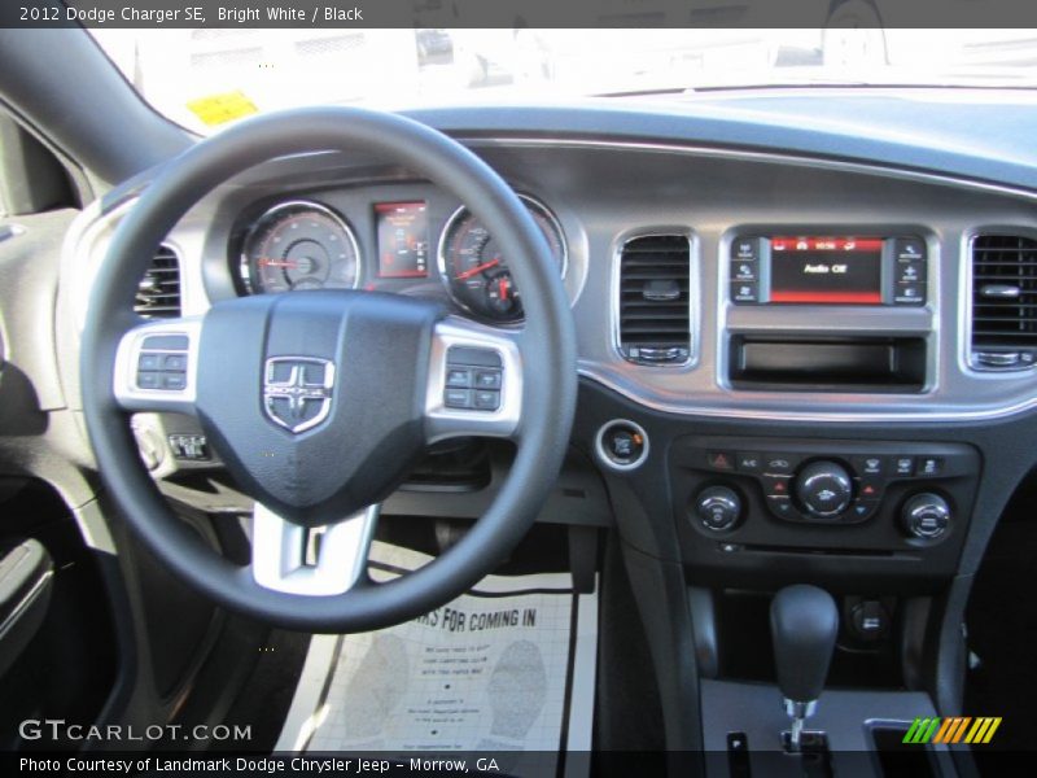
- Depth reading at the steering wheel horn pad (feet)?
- approximately 3 ft
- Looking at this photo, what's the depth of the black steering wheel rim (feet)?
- approximately 3 ft
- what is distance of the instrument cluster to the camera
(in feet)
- approximately 4 ft
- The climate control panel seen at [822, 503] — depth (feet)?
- approximately 4 ft
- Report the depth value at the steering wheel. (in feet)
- approximately 3 ft
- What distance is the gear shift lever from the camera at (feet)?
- approximately 4 ft
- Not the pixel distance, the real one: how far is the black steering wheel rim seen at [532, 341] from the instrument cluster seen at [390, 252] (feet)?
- approximately 1 ft
